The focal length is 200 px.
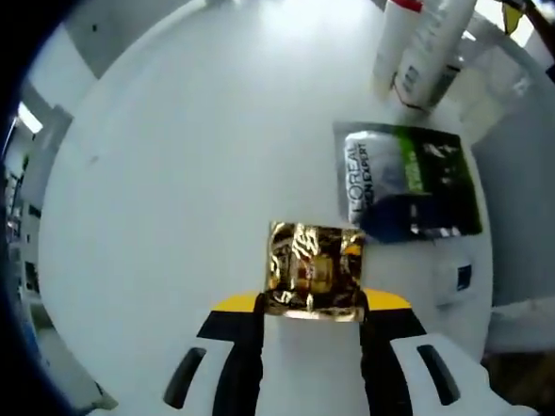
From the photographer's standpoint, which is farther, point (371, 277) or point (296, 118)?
point (296, 118)

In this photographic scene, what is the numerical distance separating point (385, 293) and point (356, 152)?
0.410 feet

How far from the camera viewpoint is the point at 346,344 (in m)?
0.123

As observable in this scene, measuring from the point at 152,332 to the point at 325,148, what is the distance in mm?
258

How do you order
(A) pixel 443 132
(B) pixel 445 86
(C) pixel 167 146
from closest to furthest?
1. (B) pixel 445 86
2. (A) pixel 443 132
3. (C) pixel 167 146

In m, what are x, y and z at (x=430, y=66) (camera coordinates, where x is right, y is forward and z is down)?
(0.112, 0.090, -0.112)

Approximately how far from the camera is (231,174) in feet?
0.593

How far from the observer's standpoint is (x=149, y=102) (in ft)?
0.838

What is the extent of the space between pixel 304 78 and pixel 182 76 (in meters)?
0.215

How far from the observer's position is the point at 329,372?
4.62 inches

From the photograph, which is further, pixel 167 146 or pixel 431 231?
pixel 167 146

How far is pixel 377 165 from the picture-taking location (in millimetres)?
157

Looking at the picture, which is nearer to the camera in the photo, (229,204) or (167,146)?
(229,204)

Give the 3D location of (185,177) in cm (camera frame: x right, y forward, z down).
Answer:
(-9.6, 19.0, -3.1)

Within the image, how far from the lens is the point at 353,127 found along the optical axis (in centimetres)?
17.4

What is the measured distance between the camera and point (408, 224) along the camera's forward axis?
13.9 cm

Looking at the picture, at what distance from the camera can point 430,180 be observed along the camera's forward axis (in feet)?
0.474

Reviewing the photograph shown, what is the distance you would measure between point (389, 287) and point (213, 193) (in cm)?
17.2

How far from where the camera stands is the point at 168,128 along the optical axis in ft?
0.719

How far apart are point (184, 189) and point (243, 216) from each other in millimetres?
73

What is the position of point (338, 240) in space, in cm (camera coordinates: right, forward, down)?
(4.0, 12.6, 2.1)

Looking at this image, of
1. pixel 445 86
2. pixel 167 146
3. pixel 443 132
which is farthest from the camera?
pixel 167 146

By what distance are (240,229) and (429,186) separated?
0.173m
